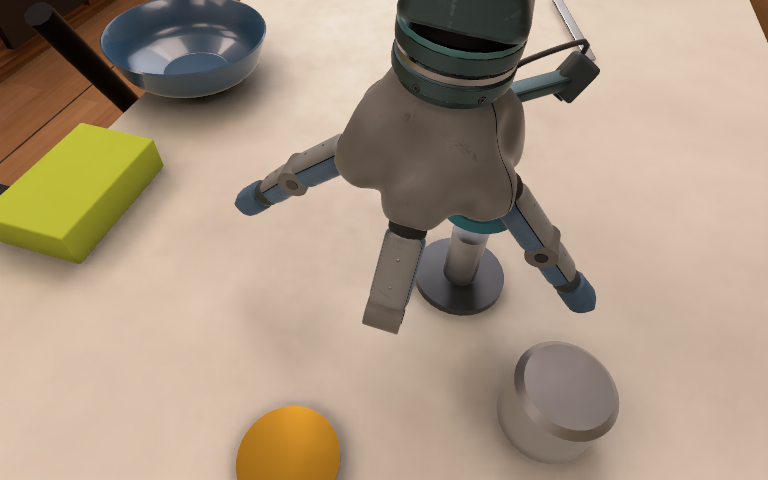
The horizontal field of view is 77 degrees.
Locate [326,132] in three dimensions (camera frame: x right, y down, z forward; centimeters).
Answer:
(-6.3, -11.9, 53.4)

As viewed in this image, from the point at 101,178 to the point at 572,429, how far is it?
421mm

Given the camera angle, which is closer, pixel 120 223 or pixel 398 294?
pixel 398 294

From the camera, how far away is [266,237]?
0.438 metres

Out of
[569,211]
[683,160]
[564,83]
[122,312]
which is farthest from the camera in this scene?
[683,160]

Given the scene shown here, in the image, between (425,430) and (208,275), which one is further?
(208,275)

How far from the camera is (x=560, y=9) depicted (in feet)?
2.389

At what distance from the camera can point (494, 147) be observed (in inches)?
9.22

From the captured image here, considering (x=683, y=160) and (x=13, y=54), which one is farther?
(x=13, y=54)

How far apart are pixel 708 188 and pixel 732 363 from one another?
20.6 cm

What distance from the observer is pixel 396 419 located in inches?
13.42

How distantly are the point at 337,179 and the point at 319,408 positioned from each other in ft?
0.760

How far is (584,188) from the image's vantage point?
19.52 inches

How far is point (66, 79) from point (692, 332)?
213.0 cm

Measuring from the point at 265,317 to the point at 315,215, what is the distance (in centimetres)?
11.4

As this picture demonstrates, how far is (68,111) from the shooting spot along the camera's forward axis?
5.562 ft

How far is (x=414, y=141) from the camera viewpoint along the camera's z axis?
0.765ft

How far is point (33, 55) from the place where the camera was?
187.9 centimetres

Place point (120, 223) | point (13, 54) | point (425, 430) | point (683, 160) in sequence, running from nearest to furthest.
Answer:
point (425, 430), point (120, 223), point (683, 160), point (13, 54)

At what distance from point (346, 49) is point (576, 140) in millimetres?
317

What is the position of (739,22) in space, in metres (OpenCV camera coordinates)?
(0.543, -0.332, 0.739)

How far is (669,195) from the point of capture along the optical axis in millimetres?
495

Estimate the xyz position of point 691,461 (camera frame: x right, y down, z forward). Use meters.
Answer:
(0.210, 0.152, 0.331)
